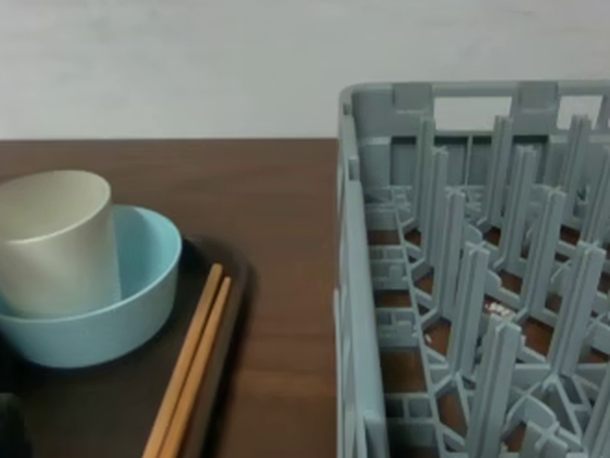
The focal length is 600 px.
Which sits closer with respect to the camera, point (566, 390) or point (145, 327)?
point (566, 390)

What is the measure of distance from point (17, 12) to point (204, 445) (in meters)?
0.48

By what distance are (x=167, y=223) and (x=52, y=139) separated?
0.33 metres

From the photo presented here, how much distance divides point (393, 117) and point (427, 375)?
222mm

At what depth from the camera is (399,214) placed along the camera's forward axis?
45.7 cm

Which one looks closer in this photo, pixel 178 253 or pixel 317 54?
pixel 178 253

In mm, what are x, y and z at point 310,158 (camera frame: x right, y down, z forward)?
(5, -68, 578)

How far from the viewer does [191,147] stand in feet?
2.01

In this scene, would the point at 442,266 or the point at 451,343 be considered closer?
the point at 451,343

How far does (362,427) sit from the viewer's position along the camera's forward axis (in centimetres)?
17.8

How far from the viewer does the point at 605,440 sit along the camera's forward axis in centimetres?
25.8

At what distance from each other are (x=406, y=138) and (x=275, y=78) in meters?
0.18

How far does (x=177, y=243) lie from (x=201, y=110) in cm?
28.2

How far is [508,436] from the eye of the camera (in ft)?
0.92

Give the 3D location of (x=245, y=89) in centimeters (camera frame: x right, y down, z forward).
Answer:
(-5.9, -13.9, 60.2)

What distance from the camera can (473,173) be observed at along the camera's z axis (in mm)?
478

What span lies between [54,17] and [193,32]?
0.13 metres

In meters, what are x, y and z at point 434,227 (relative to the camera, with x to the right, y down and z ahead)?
(0.092, -0.002, 0.427)

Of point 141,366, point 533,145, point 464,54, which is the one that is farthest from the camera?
point 464,54

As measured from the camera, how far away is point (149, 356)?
34.7 cm

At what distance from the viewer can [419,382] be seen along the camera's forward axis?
0.31 m

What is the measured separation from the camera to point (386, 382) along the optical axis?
1.033 feet

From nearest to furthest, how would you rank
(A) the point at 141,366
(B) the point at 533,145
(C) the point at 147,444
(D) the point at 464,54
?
(C) the point at 147,444 < (A) the point at 141,366 < (B) the point at 533,145 < (D) the point at 464,54
